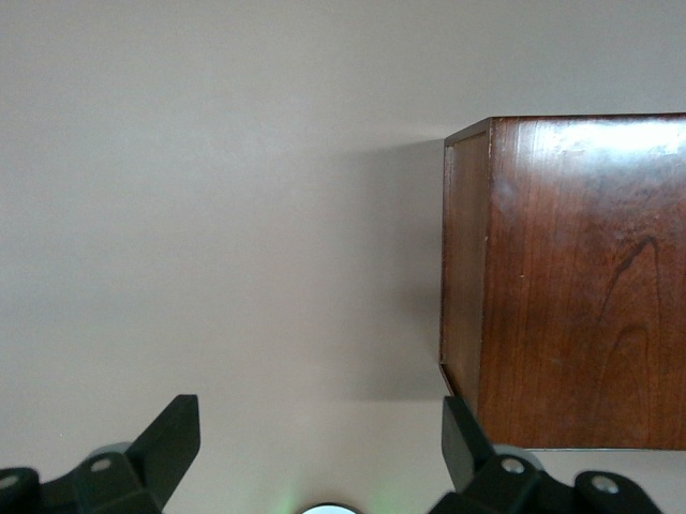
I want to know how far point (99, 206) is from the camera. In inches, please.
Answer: about 24.3 inches
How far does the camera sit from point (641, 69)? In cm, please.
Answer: about 56.1 centimetres
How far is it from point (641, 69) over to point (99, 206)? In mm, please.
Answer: about 795 millimetres
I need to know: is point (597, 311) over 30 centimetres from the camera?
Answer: yes
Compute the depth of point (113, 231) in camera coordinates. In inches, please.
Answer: about 24.6 inches
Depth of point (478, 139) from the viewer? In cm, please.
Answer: about 41.9 centimetres
